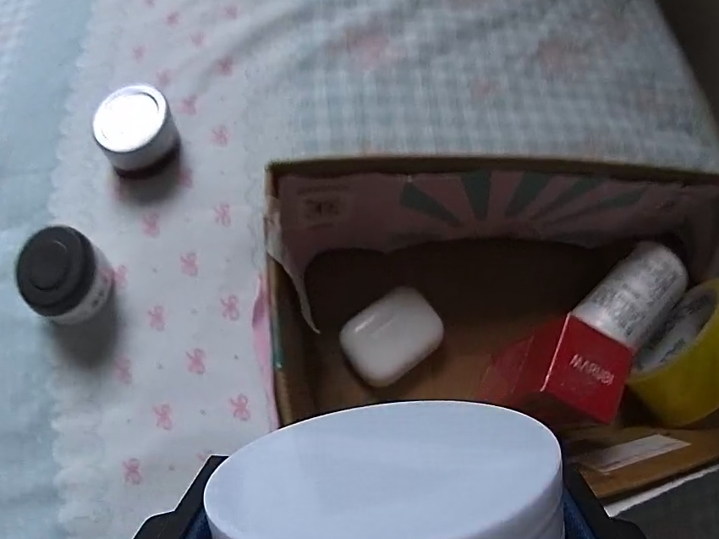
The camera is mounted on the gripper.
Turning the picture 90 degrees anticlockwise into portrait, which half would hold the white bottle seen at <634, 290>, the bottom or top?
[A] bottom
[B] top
B
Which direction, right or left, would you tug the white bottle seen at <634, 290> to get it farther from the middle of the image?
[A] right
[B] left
A
